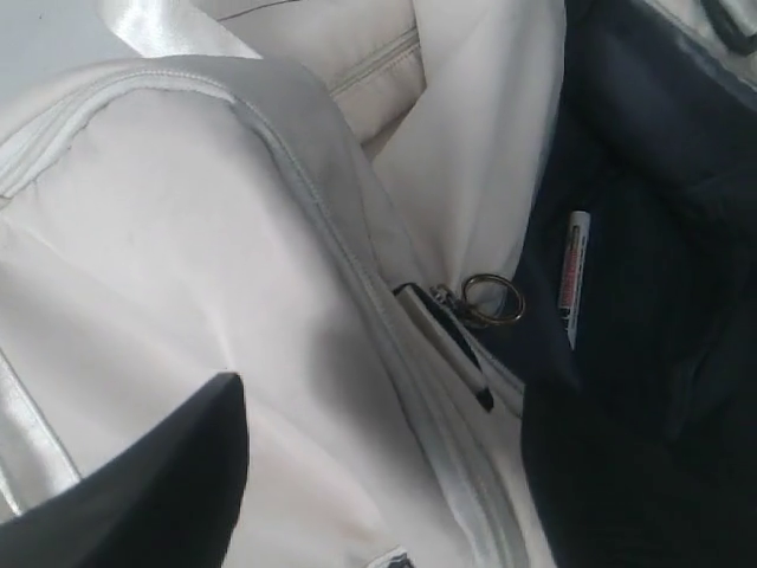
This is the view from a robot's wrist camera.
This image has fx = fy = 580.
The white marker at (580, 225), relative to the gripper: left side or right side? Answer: right
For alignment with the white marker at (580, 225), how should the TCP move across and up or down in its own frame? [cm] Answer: 13.9 right, then 4.9 down
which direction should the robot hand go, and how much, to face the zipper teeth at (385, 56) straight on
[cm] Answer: 0.3 right, then 6.2 up
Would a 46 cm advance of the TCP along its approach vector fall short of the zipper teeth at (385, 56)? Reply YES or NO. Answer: NO.
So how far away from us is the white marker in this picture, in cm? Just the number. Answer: 40.4
